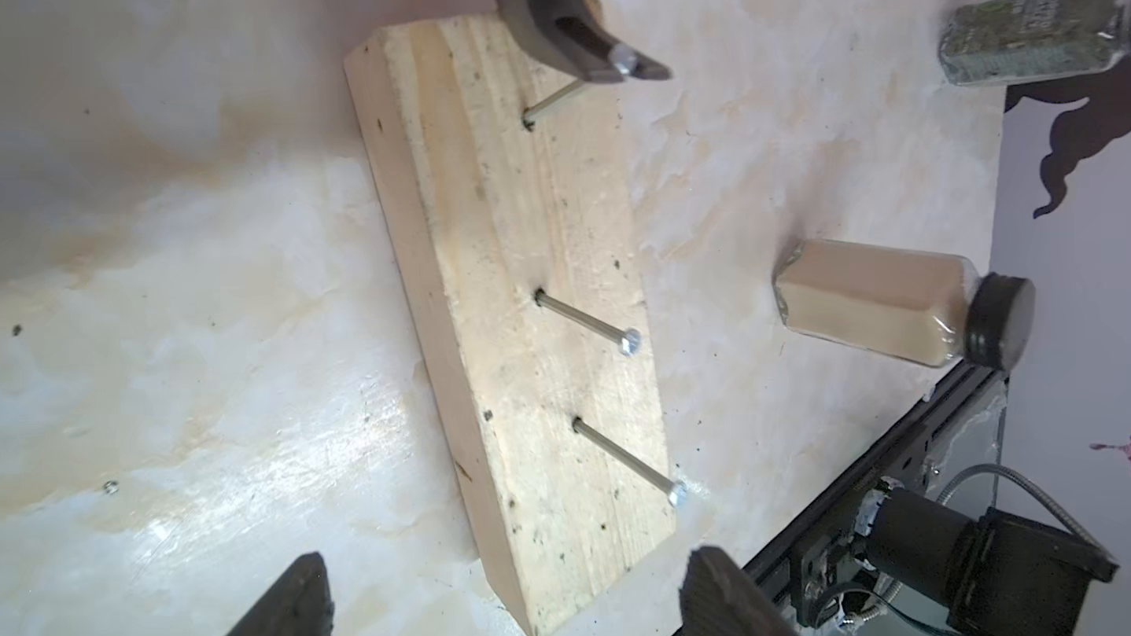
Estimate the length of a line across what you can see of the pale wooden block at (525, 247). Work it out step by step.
Physical size ≈ 20.5 cm
Edge pixels: (462, 16), (616, 579)
Size in the image = sqrt((616 - 462)^2 + (579 - 16)^2) = 584 px
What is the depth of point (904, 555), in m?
0.384
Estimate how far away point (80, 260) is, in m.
0.143
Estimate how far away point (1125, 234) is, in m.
0.486
